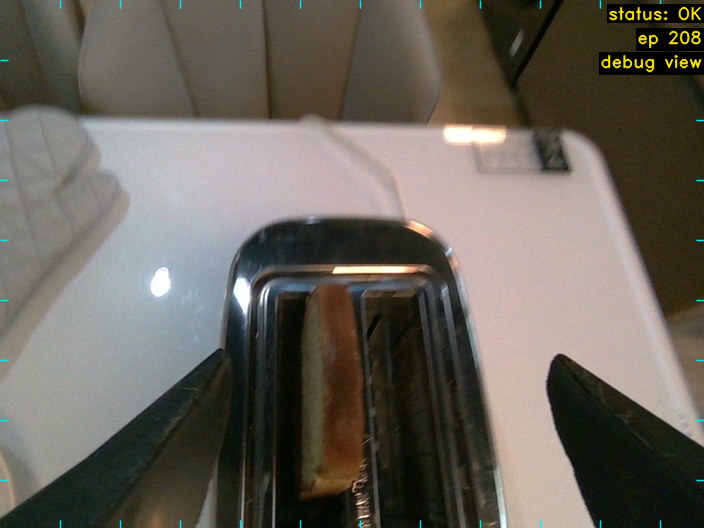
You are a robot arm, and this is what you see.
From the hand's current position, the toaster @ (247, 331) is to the left.
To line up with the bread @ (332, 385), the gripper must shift left.
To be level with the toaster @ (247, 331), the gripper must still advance 13 centimeters.
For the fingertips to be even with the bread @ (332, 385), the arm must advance 7 centimeters.
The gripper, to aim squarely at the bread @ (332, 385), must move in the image down.
